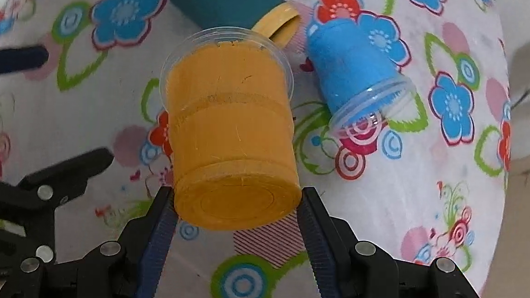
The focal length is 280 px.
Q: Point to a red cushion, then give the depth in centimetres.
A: Not in this picture
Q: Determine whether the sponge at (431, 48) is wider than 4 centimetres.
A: Can't see any sponge
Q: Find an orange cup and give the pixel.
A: (233, 130)
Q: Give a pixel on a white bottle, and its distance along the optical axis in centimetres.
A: No white bottle in this image
